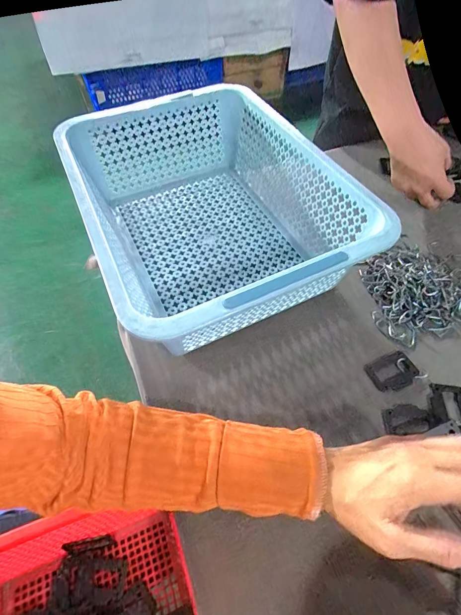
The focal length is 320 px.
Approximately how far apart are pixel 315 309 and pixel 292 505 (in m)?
0.23

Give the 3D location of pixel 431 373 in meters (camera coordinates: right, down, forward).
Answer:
(0.227, 0.074, 0.355)

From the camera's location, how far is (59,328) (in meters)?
1.15

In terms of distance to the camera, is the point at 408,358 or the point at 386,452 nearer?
the point at 386,452

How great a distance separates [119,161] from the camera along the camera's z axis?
0.51 meters

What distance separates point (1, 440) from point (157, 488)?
11.6 centimetres

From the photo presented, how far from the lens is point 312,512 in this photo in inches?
9.41

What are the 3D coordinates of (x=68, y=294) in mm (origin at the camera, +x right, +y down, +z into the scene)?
(-656, -53, 1278)

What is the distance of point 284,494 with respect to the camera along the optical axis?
241 mm

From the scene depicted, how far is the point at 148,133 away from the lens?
510 millimetres

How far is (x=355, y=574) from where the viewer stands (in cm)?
25.5

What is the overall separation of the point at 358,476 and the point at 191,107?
0.56 meters

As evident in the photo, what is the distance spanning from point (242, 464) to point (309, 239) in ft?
1.04

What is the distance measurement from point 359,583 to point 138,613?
24.2 centimetres

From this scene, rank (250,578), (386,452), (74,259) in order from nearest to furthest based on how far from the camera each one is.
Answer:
(386,452) → (250,578) → (74,259)

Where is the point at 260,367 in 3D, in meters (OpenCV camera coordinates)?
(0.034, 0.069, 0.362)

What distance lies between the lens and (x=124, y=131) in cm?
47.9

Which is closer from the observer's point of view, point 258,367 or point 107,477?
point 107,477

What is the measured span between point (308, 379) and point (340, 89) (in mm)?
559

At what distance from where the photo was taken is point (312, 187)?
1.377 ft

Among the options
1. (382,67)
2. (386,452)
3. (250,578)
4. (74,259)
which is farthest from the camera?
(74,259)

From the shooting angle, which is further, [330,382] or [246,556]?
[330,382]

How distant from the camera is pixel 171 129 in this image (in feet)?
1.75
